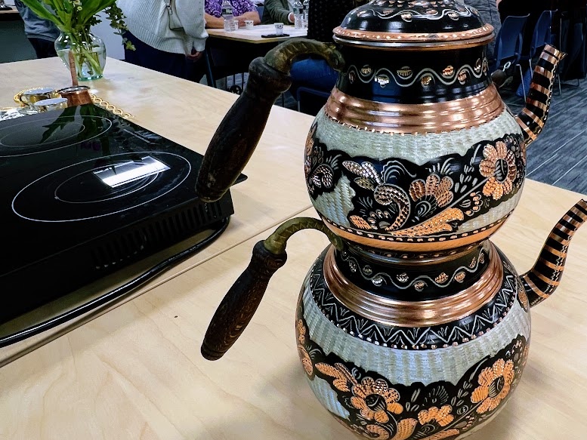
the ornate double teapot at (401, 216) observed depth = 13.4 inches
